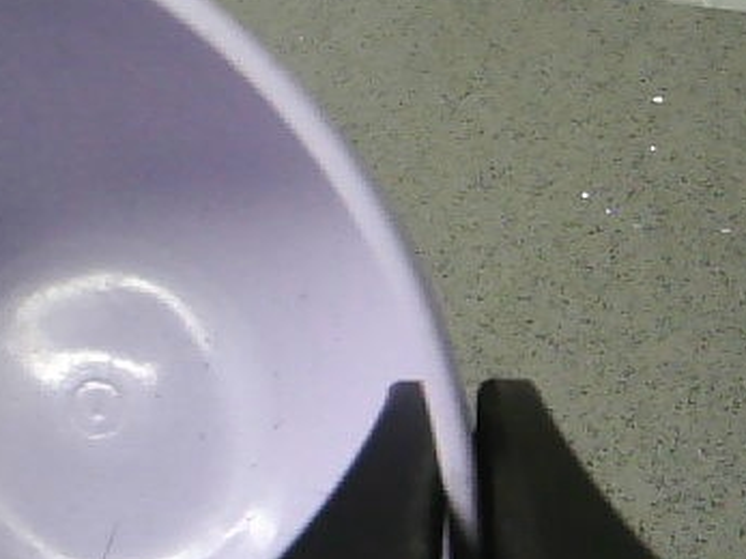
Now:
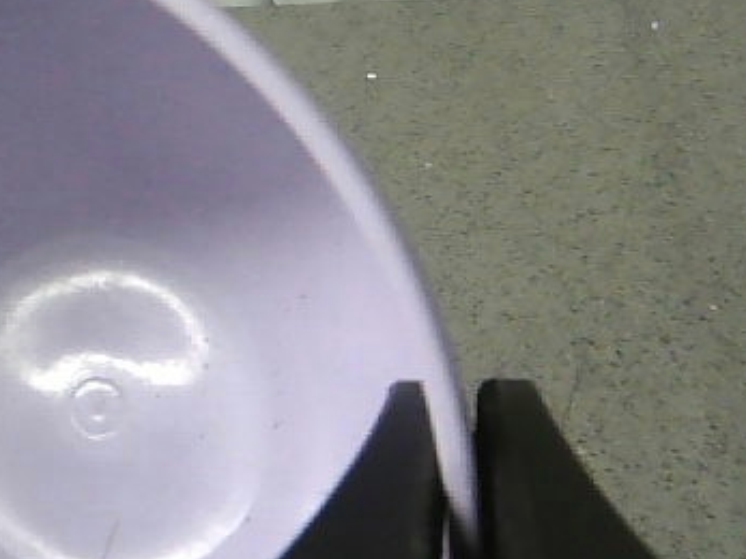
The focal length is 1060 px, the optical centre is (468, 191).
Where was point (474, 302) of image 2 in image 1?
out of view
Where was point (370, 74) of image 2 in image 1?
[655, 97]
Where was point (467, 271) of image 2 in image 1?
out of view
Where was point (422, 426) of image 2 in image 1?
on the gripper
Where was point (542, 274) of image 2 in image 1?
out of view
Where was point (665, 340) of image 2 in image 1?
out of view
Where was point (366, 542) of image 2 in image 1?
on the gripper
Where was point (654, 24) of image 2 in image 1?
out of view
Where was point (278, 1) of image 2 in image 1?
out of view
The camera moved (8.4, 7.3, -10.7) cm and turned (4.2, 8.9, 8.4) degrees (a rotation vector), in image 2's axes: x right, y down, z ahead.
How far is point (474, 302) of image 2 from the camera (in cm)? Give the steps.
In image 1: out of view, so can't triangulate
Estimated depth: about 63.1 cm
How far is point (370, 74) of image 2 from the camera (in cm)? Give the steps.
In image 1: (655, 97)
Lens distortion: small
Corrected for the turn = (655, 97) rotated by (-4.2, -8.9, -8.4) degrees = (479, 162)
Shift in x = 479 - 370 = 109 px
Pixels from centre = 479 - 468 = 11 px
Depth = (focal length * move right - pixels from centre * move ahead) / shift = (1060 * 8.4 - 11 * (-10.7)) / 109 = (8904 - (-117.7)) / 109 = 9021.7 / 109 = 82.8 cm
